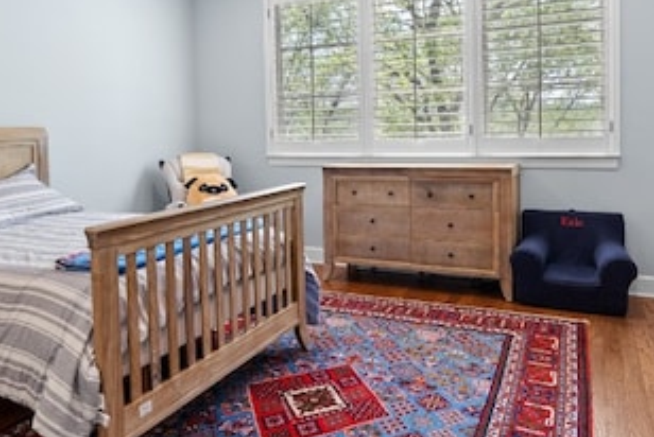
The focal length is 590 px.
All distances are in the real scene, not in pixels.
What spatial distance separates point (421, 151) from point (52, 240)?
2791 mm

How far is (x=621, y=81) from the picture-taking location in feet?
12.8

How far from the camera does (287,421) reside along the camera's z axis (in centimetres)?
237

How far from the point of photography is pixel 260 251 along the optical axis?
8.81ft

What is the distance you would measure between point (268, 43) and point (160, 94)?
1039 millimetres

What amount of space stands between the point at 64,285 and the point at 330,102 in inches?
128

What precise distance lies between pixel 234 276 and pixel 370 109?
258cm

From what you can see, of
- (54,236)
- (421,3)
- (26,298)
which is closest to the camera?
(26,298)

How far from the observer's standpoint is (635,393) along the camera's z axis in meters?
2.64

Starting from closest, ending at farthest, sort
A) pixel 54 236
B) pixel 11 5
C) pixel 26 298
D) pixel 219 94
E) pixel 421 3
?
pixel 26 298
pixel 54 236
pixel 11 5
pixel 421 3
pixel 219 94

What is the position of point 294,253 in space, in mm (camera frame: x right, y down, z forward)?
(-172, 163, 2982)

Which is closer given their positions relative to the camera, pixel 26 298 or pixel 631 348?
pixel 26 298

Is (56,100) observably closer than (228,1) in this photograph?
Yes

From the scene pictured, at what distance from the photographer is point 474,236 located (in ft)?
13.1

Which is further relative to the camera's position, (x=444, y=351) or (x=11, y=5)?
(x=11, y=5)

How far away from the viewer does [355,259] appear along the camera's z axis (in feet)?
14.3

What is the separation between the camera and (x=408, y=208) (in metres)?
4.17

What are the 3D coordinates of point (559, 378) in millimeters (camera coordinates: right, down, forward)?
(1008, 686, 2767)

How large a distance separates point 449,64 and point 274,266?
7.70 feet

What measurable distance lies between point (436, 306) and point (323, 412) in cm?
150

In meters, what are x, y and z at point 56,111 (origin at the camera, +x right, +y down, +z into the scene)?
(-1.92, -0.76, 4.03)

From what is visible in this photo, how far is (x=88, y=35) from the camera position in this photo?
421 cm

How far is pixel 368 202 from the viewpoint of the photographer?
4.28 meters
